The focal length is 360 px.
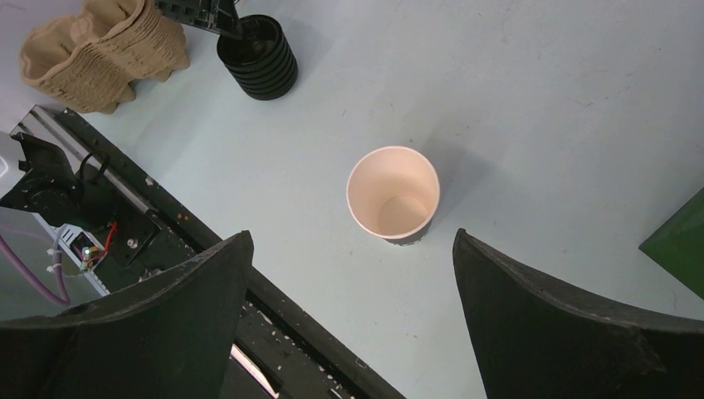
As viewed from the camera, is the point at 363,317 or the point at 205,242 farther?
the point at 205,242

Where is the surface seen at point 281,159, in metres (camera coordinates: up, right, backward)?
(0.056, -0.102, -0.499)

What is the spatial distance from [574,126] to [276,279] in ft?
1.325

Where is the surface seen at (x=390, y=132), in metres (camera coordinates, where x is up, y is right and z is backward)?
(0.088, 0.047, -0.472)

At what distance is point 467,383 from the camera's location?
36.3cm

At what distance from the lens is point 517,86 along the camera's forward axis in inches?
17.78

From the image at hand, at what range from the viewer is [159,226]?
507mm

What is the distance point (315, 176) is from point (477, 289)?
14.78 inches

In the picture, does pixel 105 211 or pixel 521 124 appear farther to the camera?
pixel 105 211

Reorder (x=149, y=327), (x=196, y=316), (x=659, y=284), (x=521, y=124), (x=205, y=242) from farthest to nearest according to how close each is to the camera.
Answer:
(x=205, y=242), (x=521, y=124), (x=659, y=284), (x=196, y=316), (x=149, y=327)

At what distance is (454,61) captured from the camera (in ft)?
1.586

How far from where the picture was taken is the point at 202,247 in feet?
1.596

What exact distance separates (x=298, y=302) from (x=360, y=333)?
84mm

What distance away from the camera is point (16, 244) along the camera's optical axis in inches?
21.80

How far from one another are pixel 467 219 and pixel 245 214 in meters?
0.288

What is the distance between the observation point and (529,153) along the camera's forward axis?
421 millimetres

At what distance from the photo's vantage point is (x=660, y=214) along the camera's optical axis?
370 mm

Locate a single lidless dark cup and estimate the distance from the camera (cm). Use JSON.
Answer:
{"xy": [392, 193], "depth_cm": 42.1}

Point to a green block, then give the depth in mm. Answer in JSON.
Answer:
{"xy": [677, 241], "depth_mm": 311}
